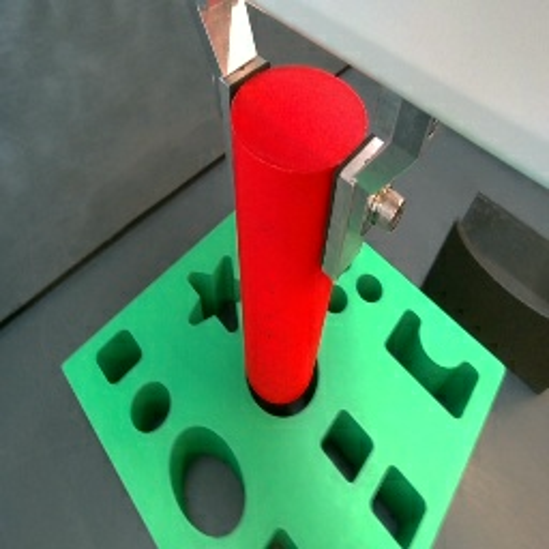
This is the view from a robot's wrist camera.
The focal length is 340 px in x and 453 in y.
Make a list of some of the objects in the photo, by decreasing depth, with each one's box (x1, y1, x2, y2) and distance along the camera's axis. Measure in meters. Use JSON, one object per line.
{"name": "black curved block", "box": [422, 195, 549, 392], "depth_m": 0.274}
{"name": "green shape sorter board", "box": [64, 217, 504, 549], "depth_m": 0.229}

